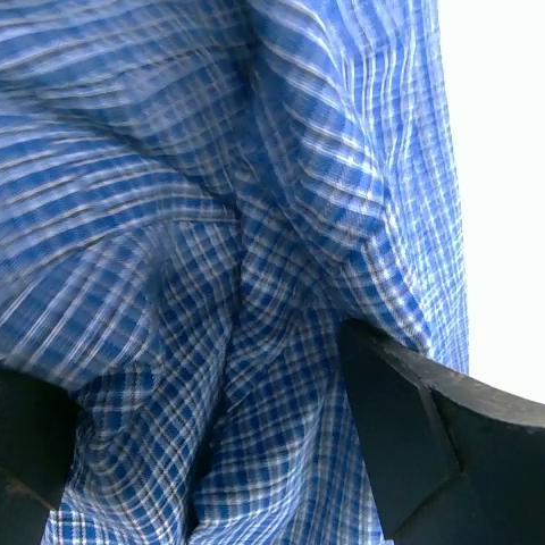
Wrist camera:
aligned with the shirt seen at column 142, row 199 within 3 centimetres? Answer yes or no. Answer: no
